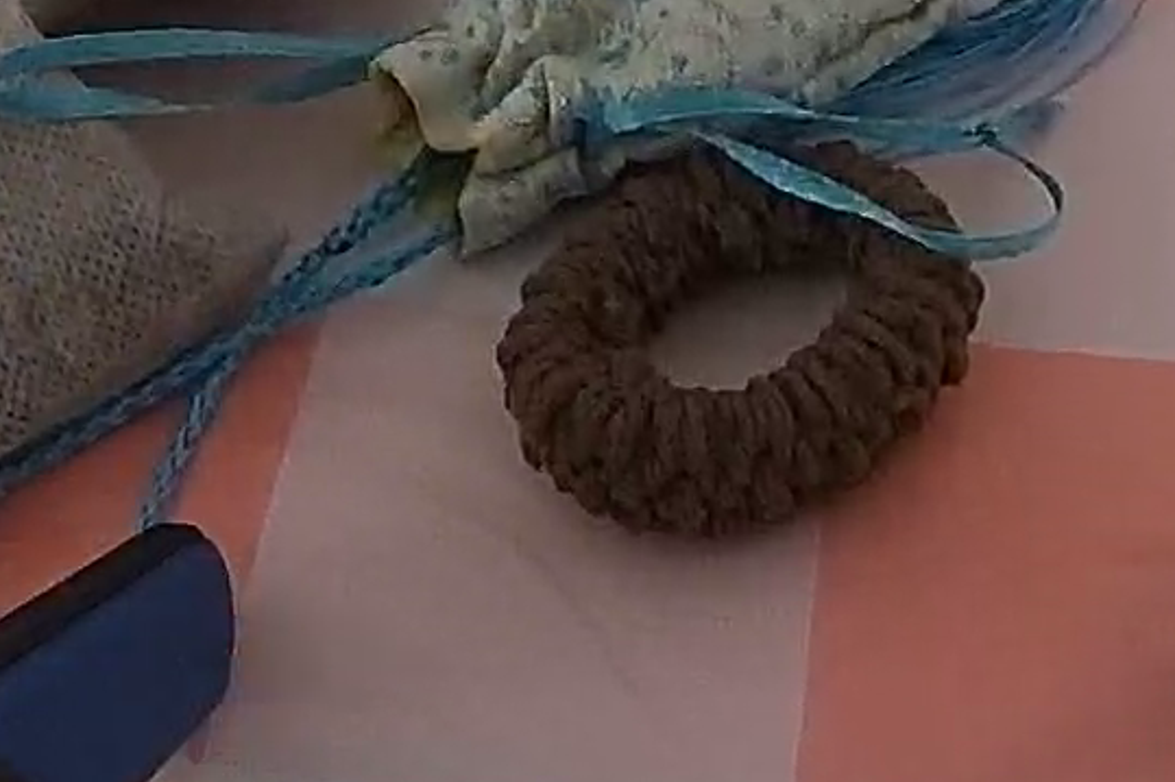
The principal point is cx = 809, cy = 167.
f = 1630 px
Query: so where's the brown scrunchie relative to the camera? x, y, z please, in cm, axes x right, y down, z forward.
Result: [-1.2, 2.4, 14.5]
